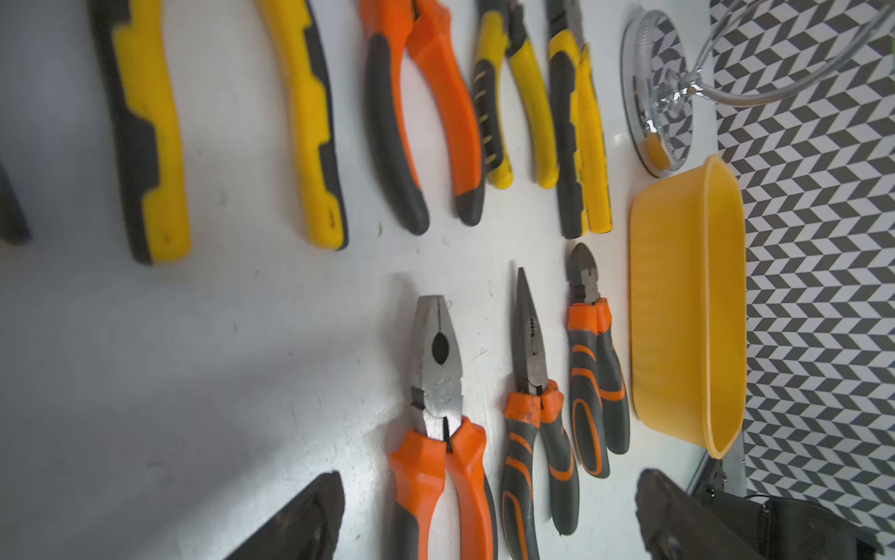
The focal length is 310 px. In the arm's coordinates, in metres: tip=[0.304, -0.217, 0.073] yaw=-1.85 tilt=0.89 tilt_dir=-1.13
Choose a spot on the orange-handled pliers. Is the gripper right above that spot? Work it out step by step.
Orange-handled pliers: at (411, 24)
Where the gripper would land: (385, 429)
Offset right in the picture: about -0.003 m
Offset up in the picture: about 0.158 m
Picture right, in the arm's axes = (cos(yaw), sin(yaw)) = (cos(-1.85), sin(-1.85)) = (-0.276, -0.961)
Picture up, in the arm's axes = (-sin(yaw), cos(yaw)) = (0.961, -0.276)
Move = offset right * picture right + offset up * picture up = -0.003 * (-0.276, -0.961) + 0.158 * (0.961, -0.276) = (0.153, -0.041) m
New position = tip + move = (0.304, -0.217) + (0.153, -0.041) = (0.457, -0.258) m
Distance to move = sqrt(0.153^2 + (-0.041)^2) = 0.158 m
Lined up (within 0.02 m)? 0.158 >= 0.02, so no
